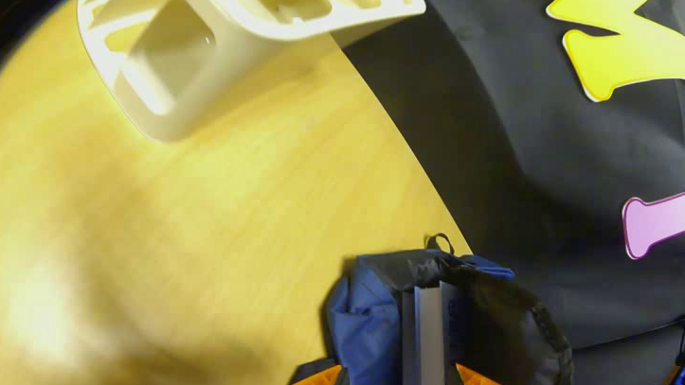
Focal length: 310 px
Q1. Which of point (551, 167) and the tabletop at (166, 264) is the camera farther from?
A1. point (551, 167)

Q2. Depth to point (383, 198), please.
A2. roughly 42.9 cm

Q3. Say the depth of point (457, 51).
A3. roughly 41.1 cm

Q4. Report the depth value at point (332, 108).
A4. roughly 40.5 cm

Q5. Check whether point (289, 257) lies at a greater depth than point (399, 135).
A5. no

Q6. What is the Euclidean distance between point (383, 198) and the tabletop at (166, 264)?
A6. roughly 31.5 cm

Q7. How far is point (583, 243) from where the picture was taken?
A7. roughly 48.3 cm

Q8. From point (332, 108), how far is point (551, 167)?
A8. roughly 39.3 cm

